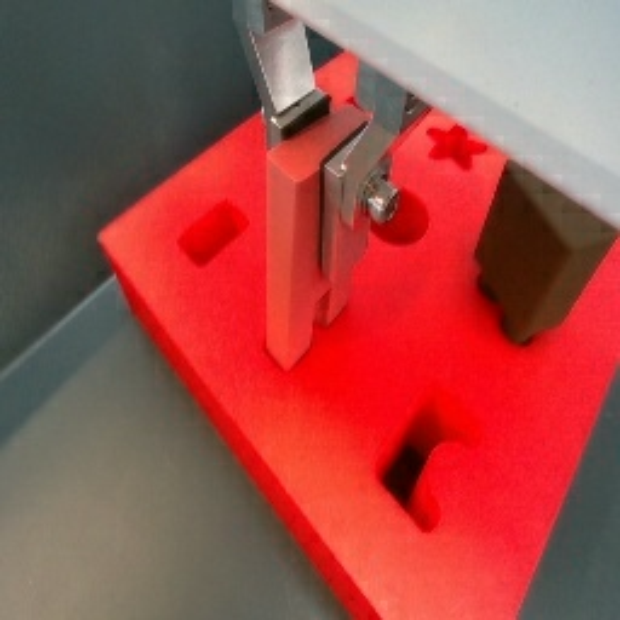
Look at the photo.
**More than 2.5 inches between the camera and the point at column 359, row 565? (Y/N)**
Y

**Checking: how far is the point at column 325, row 441 from my camera right now in inches?**
5.9

**How much farther from the viewer is the point at column 478, row 207 than the point at column 216, row 379 in inches?**
1.9

**What's the distance to the point at column 161, row 560 from the camera position in inches?**
7.0

**Looking at this photo, what's the depth of the point at column 403, row 410 in inches?**
6.1

**The point at column 88, row 587 is less than 4 inches from camera, true? (Y/N)**
N

